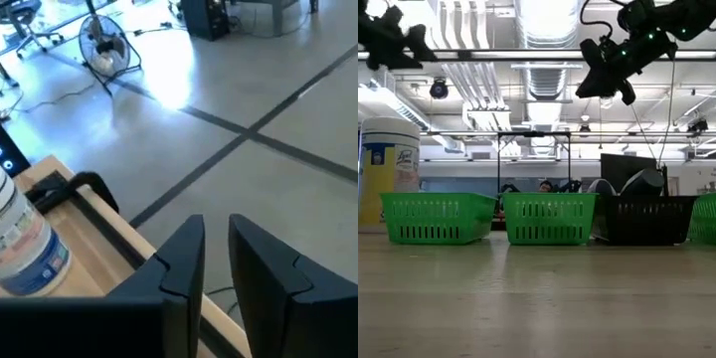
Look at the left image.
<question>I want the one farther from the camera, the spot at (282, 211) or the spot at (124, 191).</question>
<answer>the spot at (124, 191)</answer>
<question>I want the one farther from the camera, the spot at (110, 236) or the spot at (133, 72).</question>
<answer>the spot at (133, 72)</answer>
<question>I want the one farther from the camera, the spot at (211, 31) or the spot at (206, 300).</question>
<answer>the spot at (211, 31)</answer>
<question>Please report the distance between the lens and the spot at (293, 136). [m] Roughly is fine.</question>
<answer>2.0 m</answer>
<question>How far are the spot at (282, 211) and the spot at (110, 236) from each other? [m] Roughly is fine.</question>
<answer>1.2 m</answer>
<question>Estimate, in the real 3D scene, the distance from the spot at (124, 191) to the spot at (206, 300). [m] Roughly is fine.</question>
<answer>1.7 m</answer>
